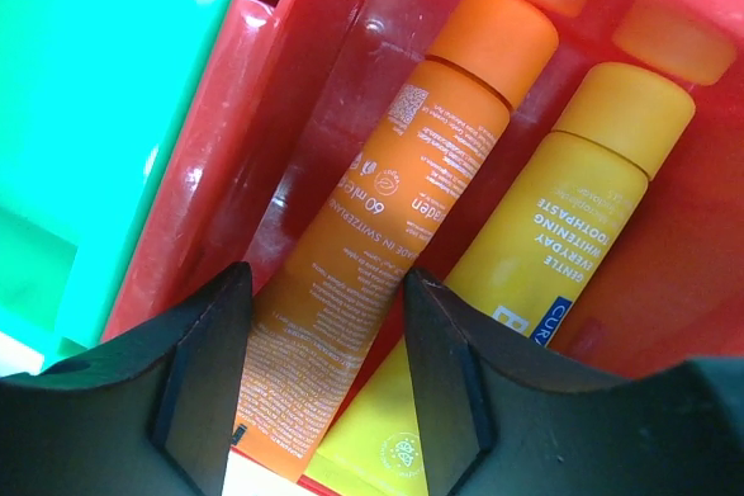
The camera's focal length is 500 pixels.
[INFO] forward reach from the fingertips to the green plastic bin near column 77, row 18 (inches): 2.9
[INFO] gripper tip distance to the orange tapered plastic toothpaste tube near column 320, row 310 (inches): 0.7
[INFO] tool tip to the red plastic bin near column 677, row 303 (inches): 3.6
[INFO] the green plastic bin near column 77, row 18 side relative to gripper (left/right): left
